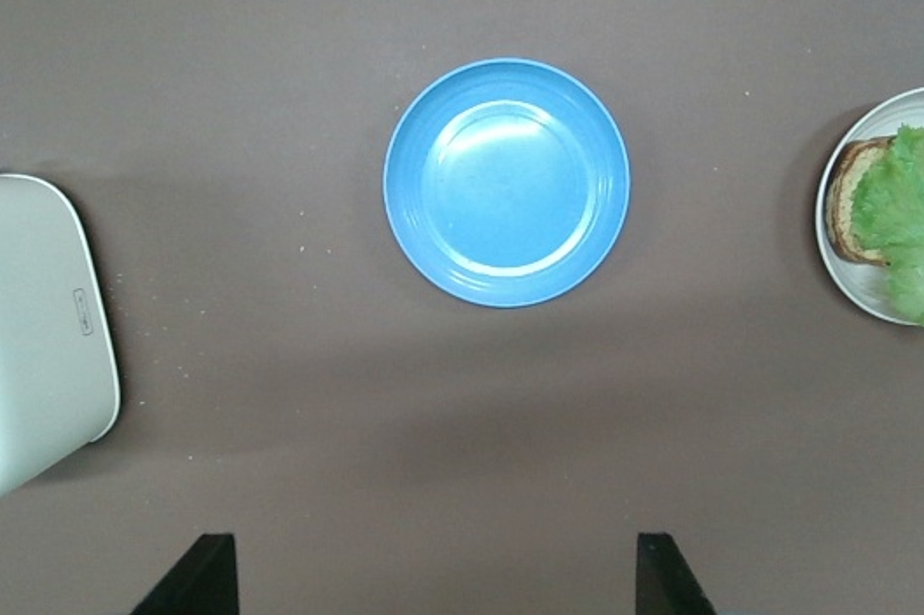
Q1. To drag the blue plate at (505,168) across to the toaster, does it go up or down in the image?
A. up B. down
A1. B.

Q2. Is the toaster to the right of the tool center point of the end effector?
A. Yes B. No
A2. B.

Q3. In the camera image, which side of the blue plate at (505,168) is the hand on: right or left?
A. right B. left
A3. B.

